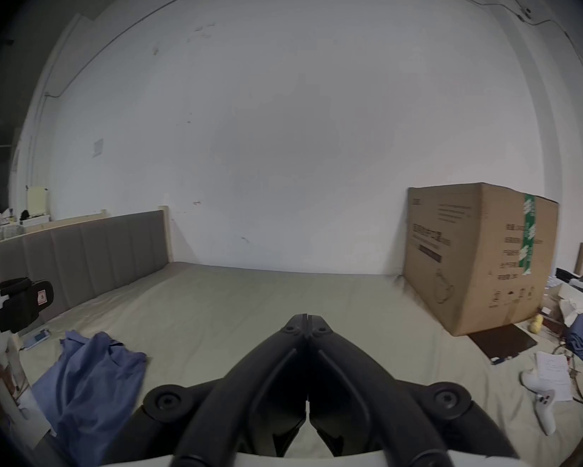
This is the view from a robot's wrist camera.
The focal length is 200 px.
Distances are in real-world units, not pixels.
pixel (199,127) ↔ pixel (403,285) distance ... 150.1 centimeters
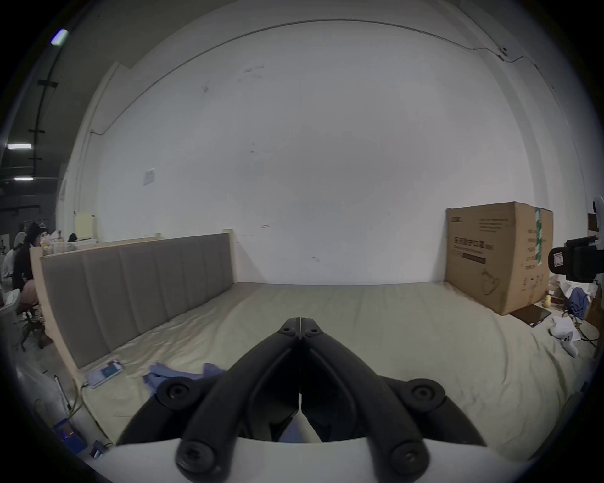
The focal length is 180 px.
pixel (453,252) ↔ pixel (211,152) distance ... 190.3 centimeters
